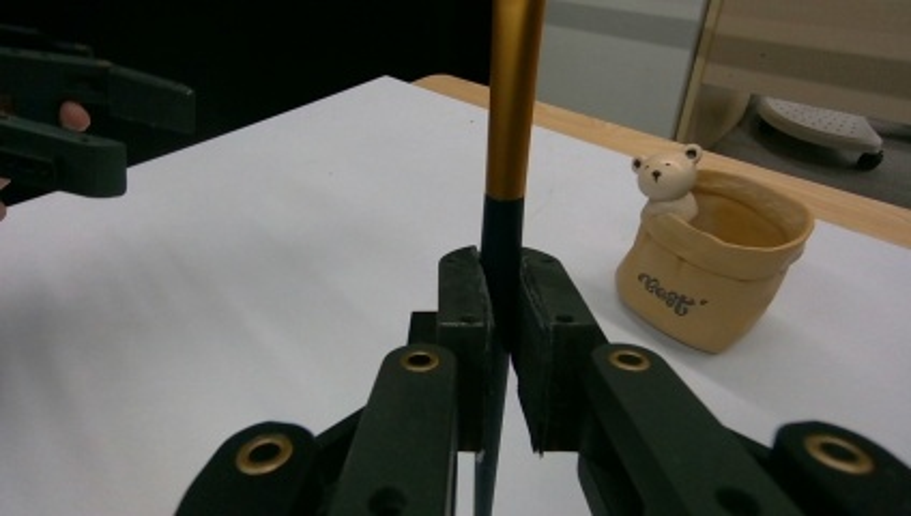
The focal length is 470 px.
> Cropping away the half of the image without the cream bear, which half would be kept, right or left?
right
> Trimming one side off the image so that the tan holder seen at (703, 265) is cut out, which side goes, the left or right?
right
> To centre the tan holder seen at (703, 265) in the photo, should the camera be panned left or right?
right
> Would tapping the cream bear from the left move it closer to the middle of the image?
no
